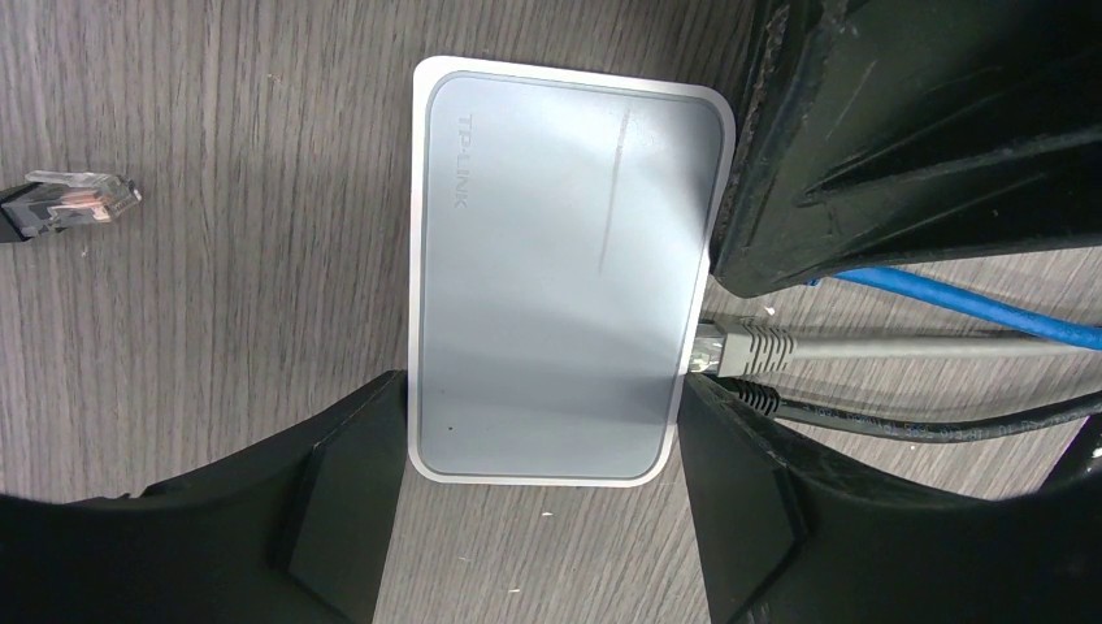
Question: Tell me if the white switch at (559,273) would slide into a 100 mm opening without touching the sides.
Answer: yes

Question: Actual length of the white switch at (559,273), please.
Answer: 102 mm

